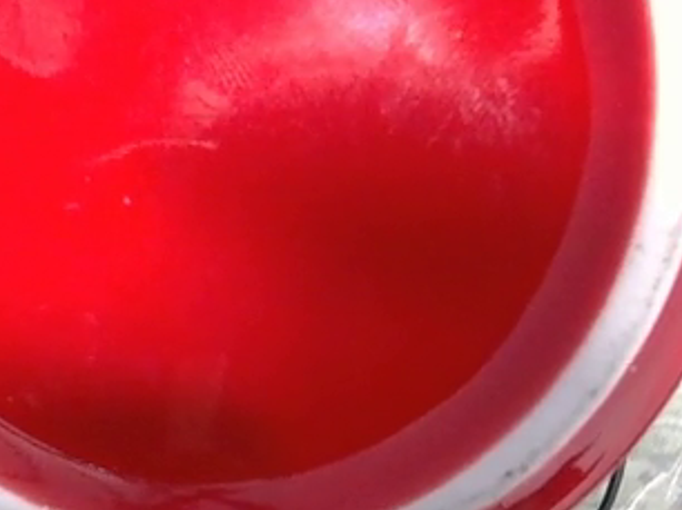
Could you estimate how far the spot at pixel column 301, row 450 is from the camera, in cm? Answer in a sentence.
The range from the camera to the spot at pixel column 301, row 450 is 8.2 cm.

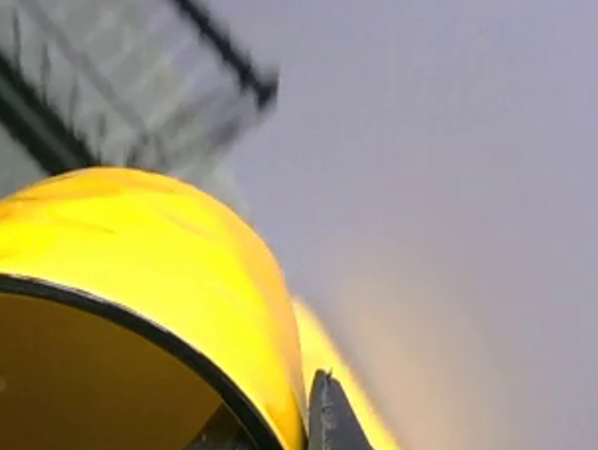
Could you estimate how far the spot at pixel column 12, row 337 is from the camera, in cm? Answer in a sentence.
The range from the camera to the spot at pixel column 12, row 337 is 17.0 cm.

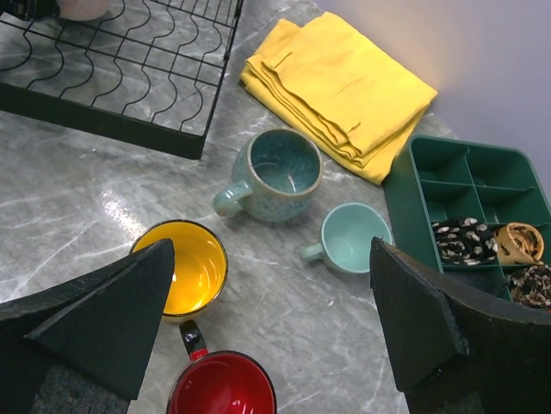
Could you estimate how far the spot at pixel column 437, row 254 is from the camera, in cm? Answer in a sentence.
The range from the camera to the spot at pixel column 437, row 254 is 40.0 cm.

